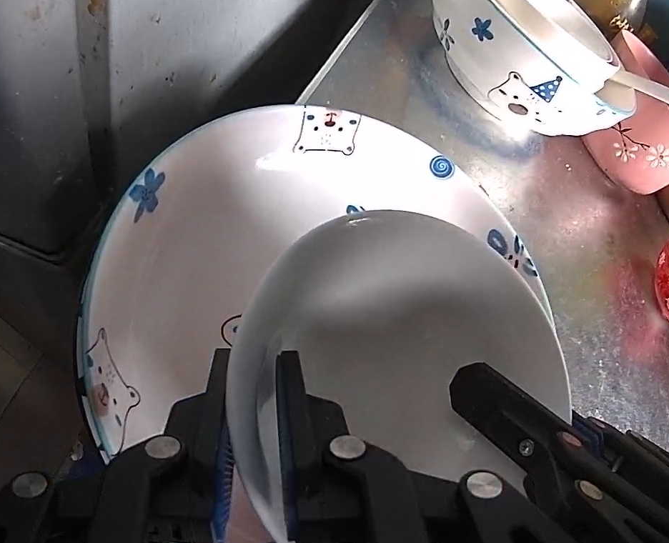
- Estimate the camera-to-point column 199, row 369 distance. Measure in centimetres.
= 14.1
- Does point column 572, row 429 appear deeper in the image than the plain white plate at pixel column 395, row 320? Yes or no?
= no
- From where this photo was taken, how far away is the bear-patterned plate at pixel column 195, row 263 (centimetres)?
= 15.2
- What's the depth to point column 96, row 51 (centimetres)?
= 11.9
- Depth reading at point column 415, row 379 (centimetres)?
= 14.6
